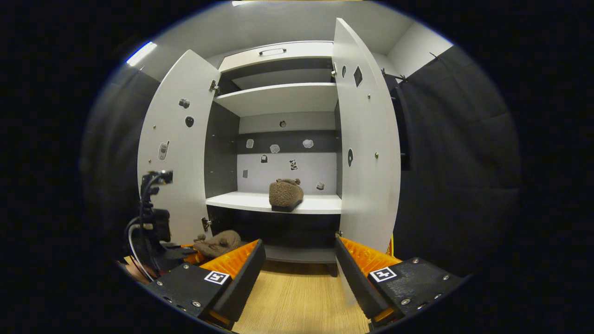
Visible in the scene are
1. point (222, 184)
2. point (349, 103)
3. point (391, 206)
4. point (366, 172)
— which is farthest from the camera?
point (222, 184)

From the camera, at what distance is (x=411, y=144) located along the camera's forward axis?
717 millimetres

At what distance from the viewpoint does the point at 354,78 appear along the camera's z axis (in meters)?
0.225

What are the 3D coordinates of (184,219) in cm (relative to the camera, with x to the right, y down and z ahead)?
(-36.6, 17.9, 34.6)

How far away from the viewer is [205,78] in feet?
1.205

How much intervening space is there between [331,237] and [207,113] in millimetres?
753

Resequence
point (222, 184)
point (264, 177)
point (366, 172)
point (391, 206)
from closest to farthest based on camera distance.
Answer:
point (391, 206)
point (366, 172)
point (222, 184)
point (264, 177)

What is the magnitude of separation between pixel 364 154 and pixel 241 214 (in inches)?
28.20

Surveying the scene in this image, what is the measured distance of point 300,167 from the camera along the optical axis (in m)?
0.753

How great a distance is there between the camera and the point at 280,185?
1.325 ft

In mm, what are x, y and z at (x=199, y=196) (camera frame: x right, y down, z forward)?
(-354, 108, 439)

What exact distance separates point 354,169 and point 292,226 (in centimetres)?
52.8

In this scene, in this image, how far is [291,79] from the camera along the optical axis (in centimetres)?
60.8

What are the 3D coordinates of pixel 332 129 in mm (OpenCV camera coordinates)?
(179, -243, 729)

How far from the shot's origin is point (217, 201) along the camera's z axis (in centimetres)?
49.0

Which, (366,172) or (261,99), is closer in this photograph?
(366,172)

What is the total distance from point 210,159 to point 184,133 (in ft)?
0.655

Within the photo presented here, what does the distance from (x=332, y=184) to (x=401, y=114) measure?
725mm

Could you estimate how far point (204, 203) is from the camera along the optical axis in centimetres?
46.5

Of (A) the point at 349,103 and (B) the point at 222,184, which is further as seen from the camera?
(B) the point at 222,184

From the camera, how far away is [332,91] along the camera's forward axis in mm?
474

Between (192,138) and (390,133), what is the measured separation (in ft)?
1.733

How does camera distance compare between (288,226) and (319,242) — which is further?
(288,226)
